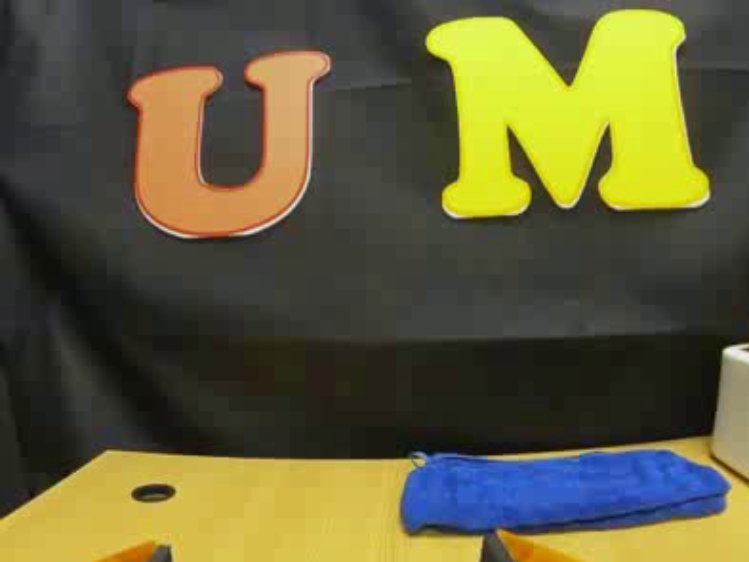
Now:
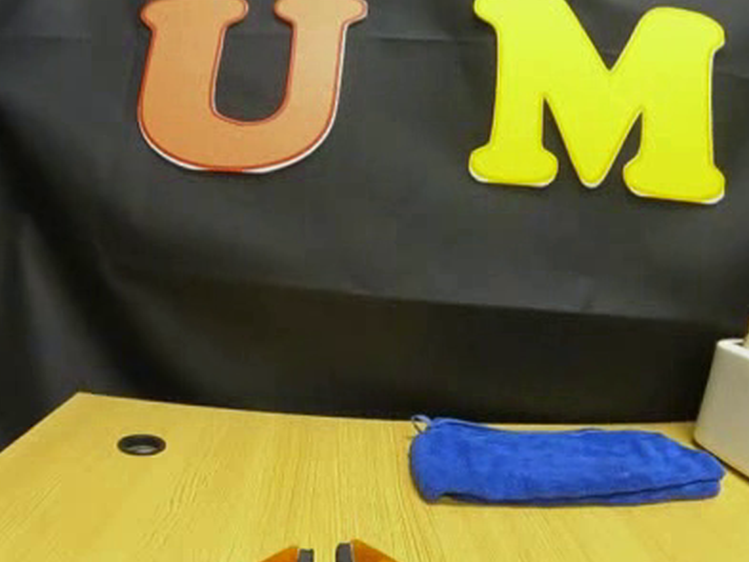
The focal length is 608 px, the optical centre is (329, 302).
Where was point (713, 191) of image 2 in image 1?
[697, 193]
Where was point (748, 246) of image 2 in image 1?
[745, 244]
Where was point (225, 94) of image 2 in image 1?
[210, 163]
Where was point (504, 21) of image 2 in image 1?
[457, 55]
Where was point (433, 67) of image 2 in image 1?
[397, 111]
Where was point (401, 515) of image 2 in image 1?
[381, 548]
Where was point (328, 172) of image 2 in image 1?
[311, 226]
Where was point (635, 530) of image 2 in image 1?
[622, 553]
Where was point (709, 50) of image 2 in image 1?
[671, 47]
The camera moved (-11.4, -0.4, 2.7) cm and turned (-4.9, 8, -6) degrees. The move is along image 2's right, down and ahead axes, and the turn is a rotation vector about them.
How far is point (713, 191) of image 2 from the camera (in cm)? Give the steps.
Match in image 1: (697, 193)
Lens distortion: too large to triangulate
Depth ≈ 65.2 cm
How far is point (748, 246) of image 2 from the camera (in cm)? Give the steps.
Match in image 1: (745, 244)
Lens distortion: too large to triangulate
Depth ≈ 64.8 cm
